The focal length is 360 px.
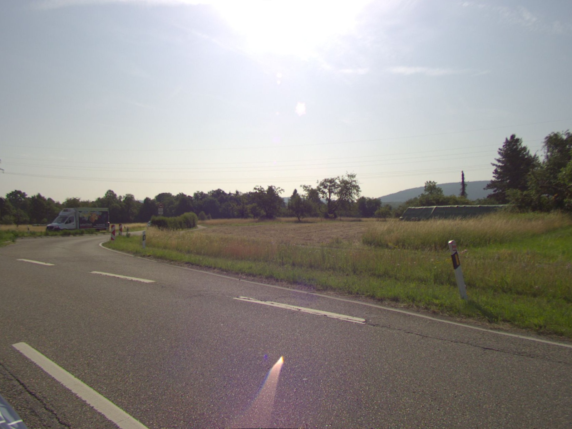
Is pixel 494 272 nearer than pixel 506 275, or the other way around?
pixel 506 275

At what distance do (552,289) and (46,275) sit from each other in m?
11.6

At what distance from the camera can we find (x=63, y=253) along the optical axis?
1626 cm

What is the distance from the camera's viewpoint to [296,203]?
65699 millimetres

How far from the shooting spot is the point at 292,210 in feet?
220

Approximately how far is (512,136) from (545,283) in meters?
85.1

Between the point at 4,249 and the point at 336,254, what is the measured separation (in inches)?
722

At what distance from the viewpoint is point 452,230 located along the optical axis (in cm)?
1631

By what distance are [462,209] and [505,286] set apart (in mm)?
67119

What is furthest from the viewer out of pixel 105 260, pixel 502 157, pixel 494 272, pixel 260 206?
pixel 502 157

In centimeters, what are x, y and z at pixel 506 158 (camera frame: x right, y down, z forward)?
(4707, -1166, 7887)

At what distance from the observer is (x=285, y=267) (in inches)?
419

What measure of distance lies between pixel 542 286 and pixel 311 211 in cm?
5773

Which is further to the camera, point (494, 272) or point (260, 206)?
point (260, 206)

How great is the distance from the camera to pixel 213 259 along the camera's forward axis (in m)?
13.6

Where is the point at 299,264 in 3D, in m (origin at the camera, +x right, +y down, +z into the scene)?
(0.41, 1.51, 11.06)

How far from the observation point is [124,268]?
34.6ft

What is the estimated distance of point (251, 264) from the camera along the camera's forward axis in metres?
10.7

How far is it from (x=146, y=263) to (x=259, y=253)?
160 inches

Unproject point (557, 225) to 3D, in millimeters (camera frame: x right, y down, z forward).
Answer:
(18708, 720, 25586)

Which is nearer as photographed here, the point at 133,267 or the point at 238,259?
the point at 133,267

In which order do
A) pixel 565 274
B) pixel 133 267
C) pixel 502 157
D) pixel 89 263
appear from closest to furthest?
pixel 565 274 < pixel 133 267 < pixel 89 263 < pixel 502 157

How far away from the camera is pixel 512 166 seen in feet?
257
